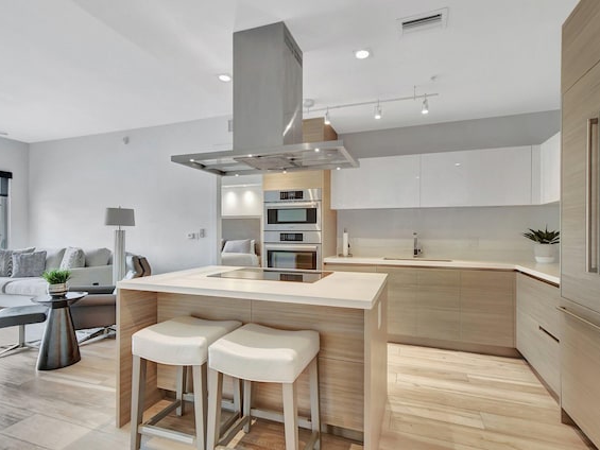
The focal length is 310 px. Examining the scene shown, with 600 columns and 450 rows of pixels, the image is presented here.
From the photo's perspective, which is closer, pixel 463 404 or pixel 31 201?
pixel 463 404

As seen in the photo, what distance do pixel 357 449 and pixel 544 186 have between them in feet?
9.64

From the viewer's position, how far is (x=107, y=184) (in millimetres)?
5193

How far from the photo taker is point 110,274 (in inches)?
191

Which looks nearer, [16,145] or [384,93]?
[384,93]

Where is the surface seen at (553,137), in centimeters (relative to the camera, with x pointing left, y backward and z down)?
(-234, -277, -81)

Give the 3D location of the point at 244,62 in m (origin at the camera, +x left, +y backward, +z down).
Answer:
(0.38, -2.14, -1.12)

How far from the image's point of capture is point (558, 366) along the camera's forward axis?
6.89 feet

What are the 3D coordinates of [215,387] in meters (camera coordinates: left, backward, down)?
(0.42, -1.56, 0.81)

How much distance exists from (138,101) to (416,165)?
336 centimetres

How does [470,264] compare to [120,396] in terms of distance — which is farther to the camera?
[470,264]

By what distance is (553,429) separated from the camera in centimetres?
188

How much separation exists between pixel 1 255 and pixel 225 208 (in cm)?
355

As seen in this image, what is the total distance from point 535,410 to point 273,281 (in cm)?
202

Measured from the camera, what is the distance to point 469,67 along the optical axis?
2.50 m

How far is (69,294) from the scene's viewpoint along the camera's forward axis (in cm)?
308

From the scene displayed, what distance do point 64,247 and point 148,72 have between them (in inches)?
150

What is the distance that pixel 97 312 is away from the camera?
127 inches

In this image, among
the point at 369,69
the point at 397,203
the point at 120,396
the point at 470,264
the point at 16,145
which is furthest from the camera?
the point at 16,145

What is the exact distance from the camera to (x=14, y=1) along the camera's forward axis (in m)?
2.07

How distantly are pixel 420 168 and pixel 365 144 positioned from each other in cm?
86

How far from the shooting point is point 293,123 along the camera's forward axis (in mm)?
2196

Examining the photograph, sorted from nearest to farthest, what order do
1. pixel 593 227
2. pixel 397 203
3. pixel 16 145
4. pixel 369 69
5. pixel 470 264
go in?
pixel 593 227
pixel 369 69
pixel 470 264
pixel 397 203
pixel 16 145
